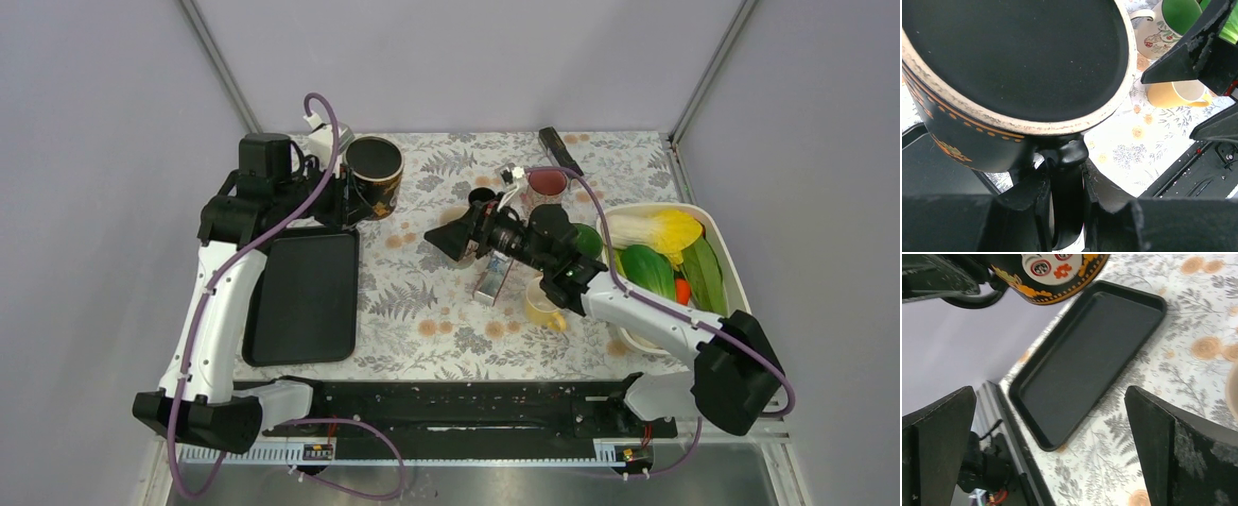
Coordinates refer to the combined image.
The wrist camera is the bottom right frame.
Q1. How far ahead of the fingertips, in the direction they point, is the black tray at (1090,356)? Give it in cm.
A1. 27 cm

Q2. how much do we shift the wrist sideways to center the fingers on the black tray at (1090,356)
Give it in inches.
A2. 3 in right

